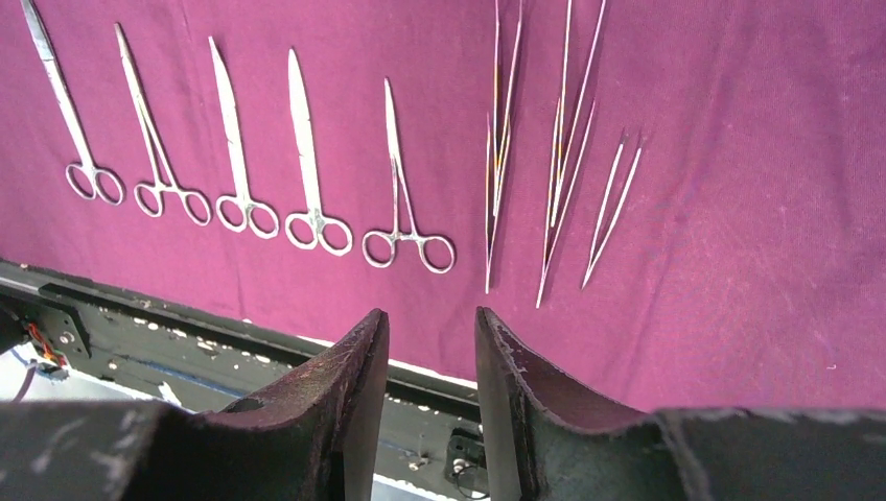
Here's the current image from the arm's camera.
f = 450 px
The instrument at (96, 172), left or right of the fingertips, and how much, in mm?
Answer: Left: 271 mm
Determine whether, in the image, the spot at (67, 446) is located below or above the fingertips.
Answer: Below
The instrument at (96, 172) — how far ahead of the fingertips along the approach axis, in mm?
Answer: Roughly 198 mm
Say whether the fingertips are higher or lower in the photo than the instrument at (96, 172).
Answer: Lower
